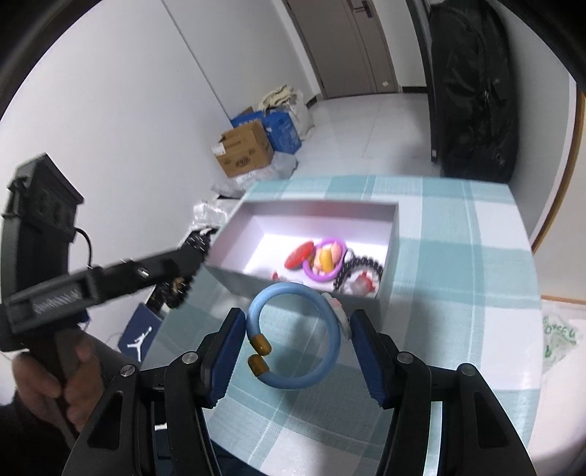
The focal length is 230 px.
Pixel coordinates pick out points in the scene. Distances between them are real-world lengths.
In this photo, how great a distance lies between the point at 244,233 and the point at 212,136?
3.719ft

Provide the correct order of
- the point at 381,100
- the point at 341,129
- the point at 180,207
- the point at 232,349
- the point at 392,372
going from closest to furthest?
the point at 392,372 < the point at 232,349 < the point at 180,207 < the point at 341,129 < the point at 381,100

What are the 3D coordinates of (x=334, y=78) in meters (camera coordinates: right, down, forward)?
(0.380, -1.867, 1.852)

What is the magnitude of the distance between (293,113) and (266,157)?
49.0 centimetres

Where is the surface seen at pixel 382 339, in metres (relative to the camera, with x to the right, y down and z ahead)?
(0.037, 0.037, 0.088)

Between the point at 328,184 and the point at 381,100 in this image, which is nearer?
the point at 328,184

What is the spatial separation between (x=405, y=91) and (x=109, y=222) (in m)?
2.588

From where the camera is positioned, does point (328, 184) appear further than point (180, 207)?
No

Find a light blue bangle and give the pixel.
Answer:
(297, 333)

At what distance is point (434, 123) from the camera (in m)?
0.750

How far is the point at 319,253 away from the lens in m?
0.220

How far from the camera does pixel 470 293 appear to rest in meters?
0.162

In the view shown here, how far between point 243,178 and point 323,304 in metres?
1.130

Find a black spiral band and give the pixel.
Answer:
(361, 269)

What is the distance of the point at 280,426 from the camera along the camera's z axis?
0.151 meters

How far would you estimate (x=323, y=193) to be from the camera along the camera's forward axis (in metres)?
0.328

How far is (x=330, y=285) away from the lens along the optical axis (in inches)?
8.71

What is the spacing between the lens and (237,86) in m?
1.165

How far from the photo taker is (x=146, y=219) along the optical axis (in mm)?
871
